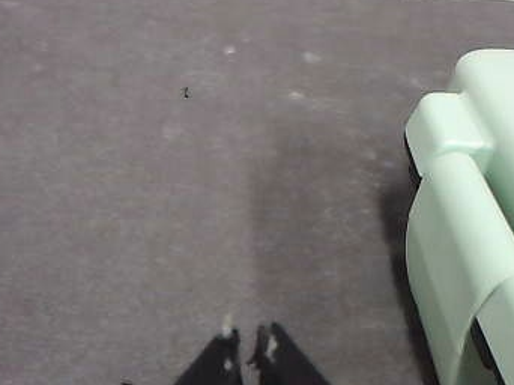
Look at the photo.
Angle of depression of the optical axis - 34°
